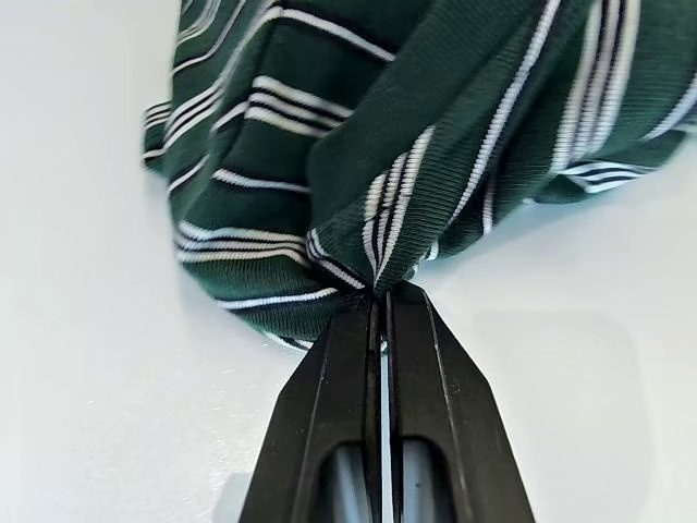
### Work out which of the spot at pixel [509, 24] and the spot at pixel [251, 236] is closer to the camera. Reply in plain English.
That would be the spot at pixel [509, 24].

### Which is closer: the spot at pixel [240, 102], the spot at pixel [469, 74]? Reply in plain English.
The spot at pixel [469, 74], by the look of it.

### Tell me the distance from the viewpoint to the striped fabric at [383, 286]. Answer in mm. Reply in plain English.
About 88 mm.

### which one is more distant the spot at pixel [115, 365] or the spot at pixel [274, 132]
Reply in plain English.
The spot at pixel [115, 365] is deeper.

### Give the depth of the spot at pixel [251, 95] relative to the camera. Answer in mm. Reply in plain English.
I'd say 95 mm.

